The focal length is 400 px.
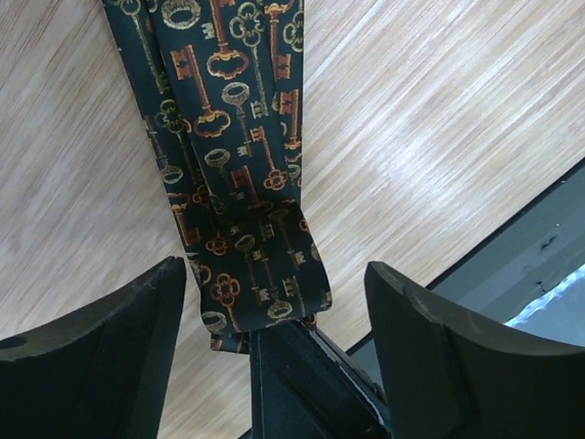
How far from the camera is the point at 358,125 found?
167 mm

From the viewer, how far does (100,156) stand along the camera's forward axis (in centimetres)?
13.9

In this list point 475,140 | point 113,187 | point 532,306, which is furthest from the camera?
point 532,306

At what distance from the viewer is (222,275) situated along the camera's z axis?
6.07 inches

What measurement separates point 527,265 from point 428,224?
0.357ft

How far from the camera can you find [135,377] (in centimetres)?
9.5

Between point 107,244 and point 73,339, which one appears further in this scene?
point 107,244

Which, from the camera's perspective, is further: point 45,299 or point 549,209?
point 549,209

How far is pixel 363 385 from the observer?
0.172 metres

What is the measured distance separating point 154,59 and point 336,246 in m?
0.128

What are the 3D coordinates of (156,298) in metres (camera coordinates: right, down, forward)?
(-0.038, 0.022, 0.111)

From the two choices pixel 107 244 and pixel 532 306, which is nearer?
pixel 107 244

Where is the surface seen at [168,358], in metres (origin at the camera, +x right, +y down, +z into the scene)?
(-0.038, 0.043, 0.123)

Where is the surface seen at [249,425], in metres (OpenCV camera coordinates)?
(-0.034, 0.162, 0.315)

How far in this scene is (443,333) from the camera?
0.259ft

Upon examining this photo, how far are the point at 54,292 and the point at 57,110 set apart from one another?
8.5 cm

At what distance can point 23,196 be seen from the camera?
0.139m

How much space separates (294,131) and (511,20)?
0.098m

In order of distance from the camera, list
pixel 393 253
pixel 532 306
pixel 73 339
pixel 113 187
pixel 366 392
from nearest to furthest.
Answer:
pixel 73 339
pixel 113 187
pixel 366 392
pixel 393 253
pixel 532 306

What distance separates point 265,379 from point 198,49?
132mm

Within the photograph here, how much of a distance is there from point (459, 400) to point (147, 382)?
0.246 feet

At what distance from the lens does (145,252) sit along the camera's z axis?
0.568 ft

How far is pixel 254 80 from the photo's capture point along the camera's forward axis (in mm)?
130
